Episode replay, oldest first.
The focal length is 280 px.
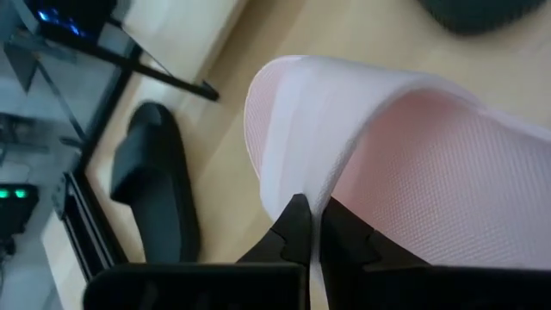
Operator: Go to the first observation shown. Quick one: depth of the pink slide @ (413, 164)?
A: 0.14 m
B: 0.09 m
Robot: A
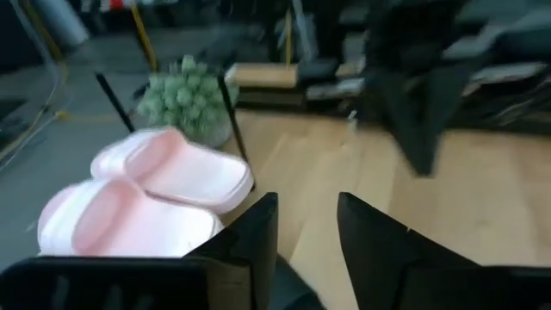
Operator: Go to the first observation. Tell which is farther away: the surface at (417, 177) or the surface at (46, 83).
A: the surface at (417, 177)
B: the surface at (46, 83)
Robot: B
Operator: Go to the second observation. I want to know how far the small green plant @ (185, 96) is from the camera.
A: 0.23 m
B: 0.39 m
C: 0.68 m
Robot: B
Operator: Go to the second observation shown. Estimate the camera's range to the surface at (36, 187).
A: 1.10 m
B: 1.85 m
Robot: B
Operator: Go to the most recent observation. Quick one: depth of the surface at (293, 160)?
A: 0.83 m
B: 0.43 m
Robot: B
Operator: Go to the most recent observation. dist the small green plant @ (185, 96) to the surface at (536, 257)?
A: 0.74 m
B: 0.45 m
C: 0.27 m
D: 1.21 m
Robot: B
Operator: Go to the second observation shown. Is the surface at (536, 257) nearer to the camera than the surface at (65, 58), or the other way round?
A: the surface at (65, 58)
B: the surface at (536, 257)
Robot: B
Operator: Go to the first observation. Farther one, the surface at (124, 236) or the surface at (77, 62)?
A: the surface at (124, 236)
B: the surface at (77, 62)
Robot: B
